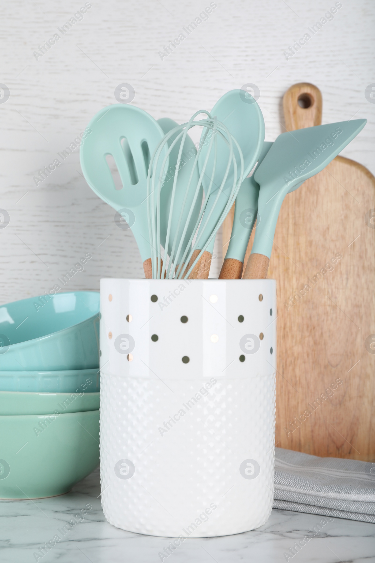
What depth would a depth sensor at the camera report for the mint silicone spoon at (250,147)?
Answer: About 20.9 in.
Jaw opening for the mint slotted spoon at (130,166)?
Answer: About 2.5 in.
Is the white ceramic utensil holder more than 6.1 in in width? Answer yes or no.
Answer: No.
Please work out how wide the whisk is.
Answer: About 2.3 in.
Which is farther from the spot the photo was taken from, the white ceramic utensil holder or the whisk?
Answer: The whisk.
Estimate depth: the mint slotted spoon at (130,166).
Answer: About 22.3 in.
how long the white ceramic utensil holder is?
Answer: About 6.4 in.
